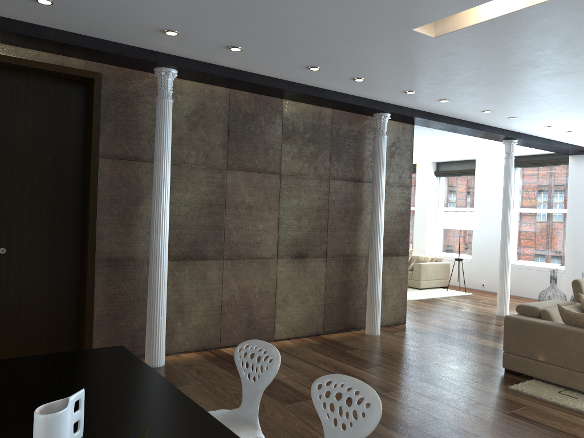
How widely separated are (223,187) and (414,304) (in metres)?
4.93

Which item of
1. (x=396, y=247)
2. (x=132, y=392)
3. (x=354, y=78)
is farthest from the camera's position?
(x=396, y=247)

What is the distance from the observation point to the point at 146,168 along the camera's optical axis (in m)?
5.11

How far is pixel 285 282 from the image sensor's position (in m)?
6.12

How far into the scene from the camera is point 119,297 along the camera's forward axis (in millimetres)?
4993

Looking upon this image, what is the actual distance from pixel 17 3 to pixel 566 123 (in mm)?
6935

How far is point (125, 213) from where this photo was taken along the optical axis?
500cm

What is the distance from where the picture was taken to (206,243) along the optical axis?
551 centimetres

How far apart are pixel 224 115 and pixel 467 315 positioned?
17.2ft

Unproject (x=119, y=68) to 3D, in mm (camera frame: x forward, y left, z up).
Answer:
(4928, 1681, 1470)

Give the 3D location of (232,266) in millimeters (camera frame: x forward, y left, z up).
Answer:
(5707, 666, -531)

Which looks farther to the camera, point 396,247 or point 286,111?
point 396,247

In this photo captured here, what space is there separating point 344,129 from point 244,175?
1612 millimetres

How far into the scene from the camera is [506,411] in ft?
13.5

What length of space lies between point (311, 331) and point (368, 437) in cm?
287

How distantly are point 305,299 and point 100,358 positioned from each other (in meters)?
3.83

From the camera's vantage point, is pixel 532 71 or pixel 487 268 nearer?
pixel 532 71

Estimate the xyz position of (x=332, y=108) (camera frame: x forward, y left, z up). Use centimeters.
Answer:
(637, -51, 140)

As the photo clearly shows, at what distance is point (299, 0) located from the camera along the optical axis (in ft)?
11.4

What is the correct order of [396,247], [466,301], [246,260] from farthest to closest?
[466,301]
[396,247]
[246,260]

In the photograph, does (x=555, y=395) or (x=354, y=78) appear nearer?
(x=555, y=395)

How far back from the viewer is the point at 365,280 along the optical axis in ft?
22.6

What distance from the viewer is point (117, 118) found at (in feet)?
16.2
